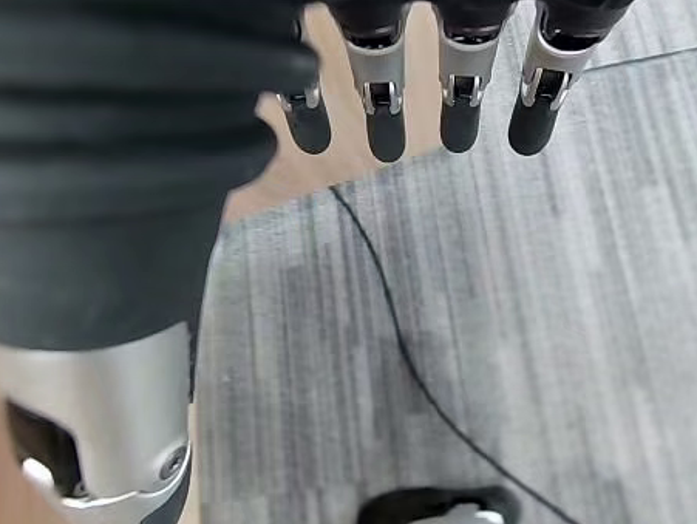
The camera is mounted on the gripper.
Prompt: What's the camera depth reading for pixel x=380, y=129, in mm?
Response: 177 mm.

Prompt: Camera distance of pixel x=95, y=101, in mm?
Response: It's about 46 mm away.

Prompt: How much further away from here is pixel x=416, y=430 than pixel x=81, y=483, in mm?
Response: That's about 511 mm.

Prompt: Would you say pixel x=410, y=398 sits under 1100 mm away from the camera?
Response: yep

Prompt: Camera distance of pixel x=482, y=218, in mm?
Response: 626 mm from the camera.

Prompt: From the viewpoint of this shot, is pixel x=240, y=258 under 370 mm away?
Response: nope

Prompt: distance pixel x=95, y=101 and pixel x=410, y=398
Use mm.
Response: Roughly 586 mm in a straight line.

